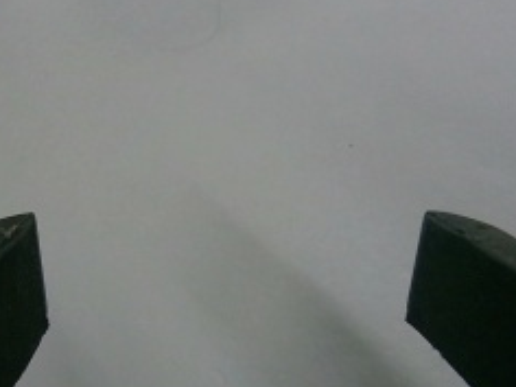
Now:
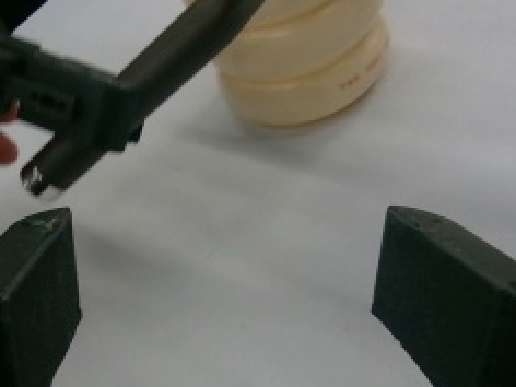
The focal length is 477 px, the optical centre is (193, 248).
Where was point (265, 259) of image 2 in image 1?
[276, 54]
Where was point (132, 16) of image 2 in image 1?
out of view
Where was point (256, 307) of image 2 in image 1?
[251, 105]
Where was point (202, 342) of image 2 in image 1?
[177, 132]
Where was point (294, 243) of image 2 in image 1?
[316, 42]
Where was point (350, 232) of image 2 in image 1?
[389, 41]
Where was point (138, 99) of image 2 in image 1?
moved
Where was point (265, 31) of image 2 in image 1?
out of view
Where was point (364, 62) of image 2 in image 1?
out of view
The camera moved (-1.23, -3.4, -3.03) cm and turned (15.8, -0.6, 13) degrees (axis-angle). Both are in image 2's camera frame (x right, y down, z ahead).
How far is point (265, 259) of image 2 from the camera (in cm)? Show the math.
Match in image 1: (276, 54)
Lens distortion: small
Without the rotation = (276, 54) rotated by (-15.8, 0.6, -13) degrees = (247, 181)
Shift in y = 181 - 259 = -78 px
Pixels from centre = 181 - 248 = -67 px
Depth = (focal length * move down - pixels from centre * move ahead) / shift = (477 * (-3.4) - (-67) * (-3.03)) / (-78) = (-1621.8 - 203.01) / (-78) = -1824.81 / (-78) = 23.4 cm
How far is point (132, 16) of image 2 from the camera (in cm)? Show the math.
Match in image 1: out of view, so can't triangulate
Depth ≈ 46.7 cm
